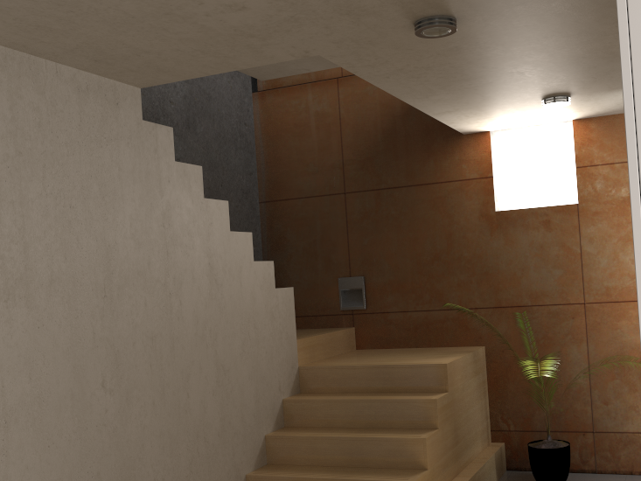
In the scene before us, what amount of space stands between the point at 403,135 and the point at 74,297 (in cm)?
327

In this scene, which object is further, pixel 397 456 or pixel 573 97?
pixel 573 97

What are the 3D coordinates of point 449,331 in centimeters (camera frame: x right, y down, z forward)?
(98, 69, 584)

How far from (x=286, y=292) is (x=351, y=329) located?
1.10 metres

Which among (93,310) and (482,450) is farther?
(482,450)

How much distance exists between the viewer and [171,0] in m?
2.81

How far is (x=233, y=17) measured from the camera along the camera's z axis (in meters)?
3.01

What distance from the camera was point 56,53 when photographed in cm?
336

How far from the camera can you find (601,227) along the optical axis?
5372mm

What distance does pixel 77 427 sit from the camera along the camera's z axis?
3.41m

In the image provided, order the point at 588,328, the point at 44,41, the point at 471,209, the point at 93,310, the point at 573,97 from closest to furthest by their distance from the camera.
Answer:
the point at 44,41, the point at 93,310, the point at 573,97, the point at 588,328, the point at 471,209

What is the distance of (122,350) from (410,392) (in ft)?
6.51

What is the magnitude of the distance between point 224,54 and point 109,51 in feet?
1.58

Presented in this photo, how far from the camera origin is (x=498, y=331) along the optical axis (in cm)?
528

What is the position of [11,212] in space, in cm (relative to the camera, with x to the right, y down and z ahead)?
(-123, -11, 319)

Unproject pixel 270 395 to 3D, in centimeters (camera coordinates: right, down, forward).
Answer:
(-31, 98, 490)

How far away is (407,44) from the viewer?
11.4ft

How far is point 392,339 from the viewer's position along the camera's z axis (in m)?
6.04

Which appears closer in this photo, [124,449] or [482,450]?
[124,449]

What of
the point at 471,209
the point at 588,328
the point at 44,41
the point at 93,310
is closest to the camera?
the point at 44,41

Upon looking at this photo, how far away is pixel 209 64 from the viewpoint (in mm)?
3629

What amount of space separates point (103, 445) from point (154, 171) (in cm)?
138

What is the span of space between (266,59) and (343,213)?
2.74 metres
